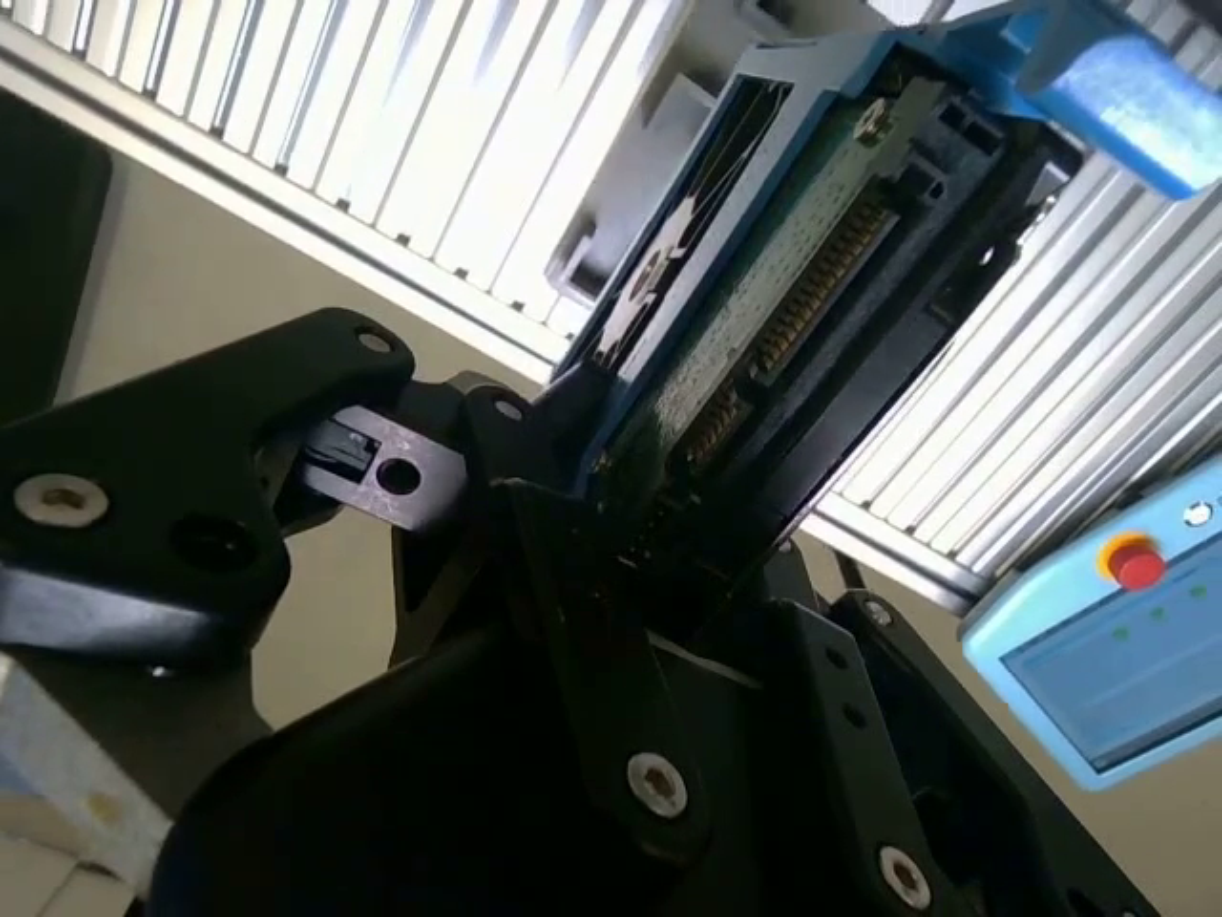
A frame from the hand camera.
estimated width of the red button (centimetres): 3
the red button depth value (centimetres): 48
